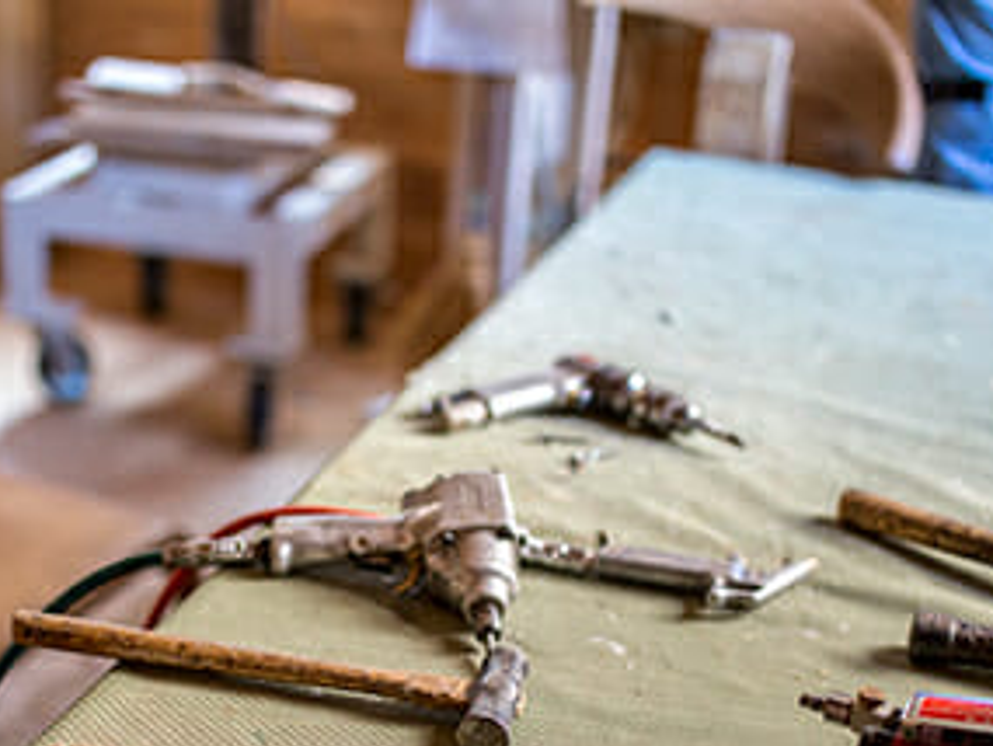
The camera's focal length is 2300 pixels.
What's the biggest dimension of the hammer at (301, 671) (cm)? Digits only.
29

